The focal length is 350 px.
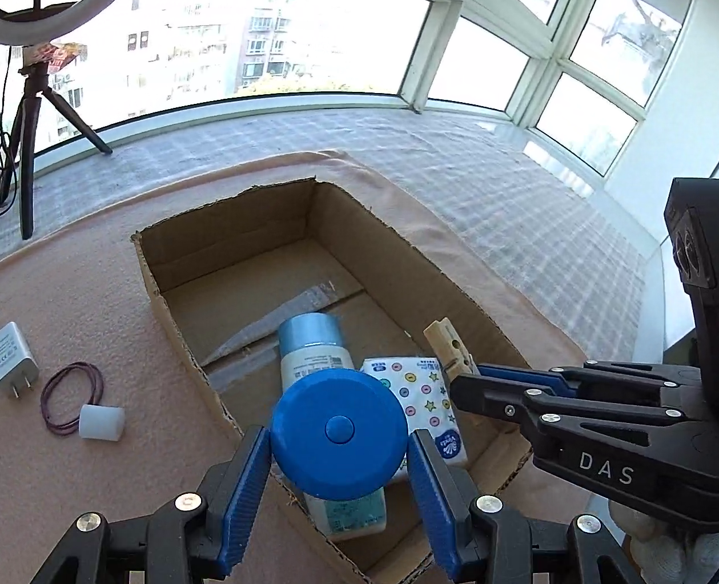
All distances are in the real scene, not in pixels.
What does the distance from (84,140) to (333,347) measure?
500 millimetres

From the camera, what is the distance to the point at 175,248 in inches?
9.18

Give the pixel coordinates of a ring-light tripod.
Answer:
(29, 124)

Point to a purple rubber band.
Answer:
(72, 395)

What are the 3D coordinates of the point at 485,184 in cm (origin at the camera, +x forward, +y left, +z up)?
(59.0, -22.8, 19.9)

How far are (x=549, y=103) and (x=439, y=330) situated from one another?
1.526m

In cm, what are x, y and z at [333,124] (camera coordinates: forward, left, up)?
(59.8, 4.4, 31.3)

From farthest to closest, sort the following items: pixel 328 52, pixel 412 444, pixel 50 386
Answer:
pixel 328 52 > pixel 50 386 > pixel 412 444

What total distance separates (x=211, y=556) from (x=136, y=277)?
26.5cm

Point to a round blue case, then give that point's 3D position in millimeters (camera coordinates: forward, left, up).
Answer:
[338, 433], at (113, 7, -48)

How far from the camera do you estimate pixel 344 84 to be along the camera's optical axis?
691 millimetres

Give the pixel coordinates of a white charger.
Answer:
(12, 358)

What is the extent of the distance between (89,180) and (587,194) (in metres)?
1.194

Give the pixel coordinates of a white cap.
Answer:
(101,422)

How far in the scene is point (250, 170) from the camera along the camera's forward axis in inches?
15.88

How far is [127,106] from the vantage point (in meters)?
0.410

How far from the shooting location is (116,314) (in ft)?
0.741

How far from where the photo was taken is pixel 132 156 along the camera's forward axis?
38.9 centimetres

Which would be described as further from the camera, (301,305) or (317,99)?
(317,99)

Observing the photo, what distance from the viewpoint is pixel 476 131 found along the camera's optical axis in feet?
2.900

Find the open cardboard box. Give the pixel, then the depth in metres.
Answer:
(155, 290), 0.174 metres

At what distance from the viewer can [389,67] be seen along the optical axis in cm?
73.3
